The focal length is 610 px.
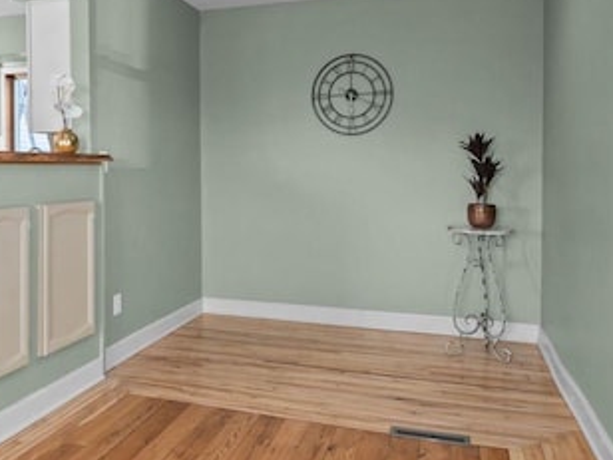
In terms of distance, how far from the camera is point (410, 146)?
4.23m

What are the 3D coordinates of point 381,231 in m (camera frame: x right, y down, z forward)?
(0.51, 0.00, 4.35)

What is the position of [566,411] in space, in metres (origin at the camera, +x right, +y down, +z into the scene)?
(1.18, 0.81, 3.04)

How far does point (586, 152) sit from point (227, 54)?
270cm

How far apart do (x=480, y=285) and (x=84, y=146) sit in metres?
2.69

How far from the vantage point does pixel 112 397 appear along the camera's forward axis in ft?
10.00

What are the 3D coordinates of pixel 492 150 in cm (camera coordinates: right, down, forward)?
(121, -54, 410)

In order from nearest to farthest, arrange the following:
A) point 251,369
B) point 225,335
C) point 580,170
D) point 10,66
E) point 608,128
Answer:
point 608,128
point 580,170
point 251,369
point 225,335
point 10,66

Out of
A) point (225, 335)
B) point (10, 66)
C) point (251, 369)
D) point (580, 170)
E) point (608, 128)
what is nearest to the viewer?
point (608, 128)

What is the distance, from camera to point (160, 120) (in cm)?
393

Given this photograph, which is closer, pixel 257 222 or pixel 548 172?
pixel 548 172

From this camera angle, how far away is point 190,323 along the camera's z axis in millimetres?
4430

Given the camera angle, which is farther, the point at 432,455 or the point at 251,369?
the point at 251,369

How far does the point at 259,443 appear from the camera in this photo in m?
2.63

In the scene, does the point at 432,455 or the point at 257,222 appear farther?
the point at 257,222

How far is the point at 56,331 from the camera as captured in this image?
113 inches

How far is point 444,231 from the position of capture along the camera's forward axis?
13.9 feet

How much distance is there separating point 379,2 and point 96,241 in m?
2.52

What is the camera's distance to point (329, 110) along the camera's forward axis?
4.36 meters

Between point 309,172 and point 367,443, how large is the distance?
7.26ft

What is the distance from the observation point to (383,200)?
14.2 feet

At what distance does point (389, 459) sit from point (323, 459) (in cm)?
26

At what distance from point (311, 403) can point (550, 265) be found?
67.8 inches
